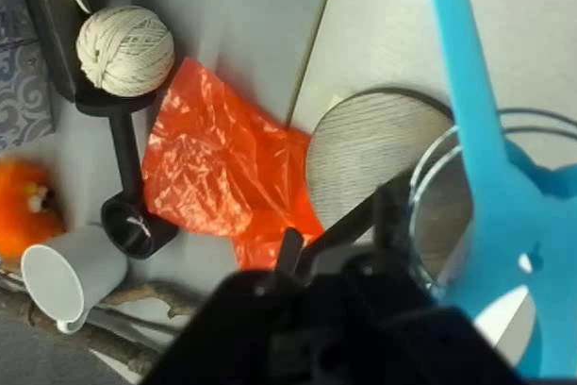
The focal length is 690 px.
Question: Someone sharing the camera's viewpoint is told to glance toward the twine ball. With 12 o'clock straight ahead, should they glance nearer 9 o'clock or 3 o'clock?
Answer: 9 o'clock

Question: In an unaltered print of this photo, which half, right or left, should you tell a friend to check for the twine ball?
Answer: left

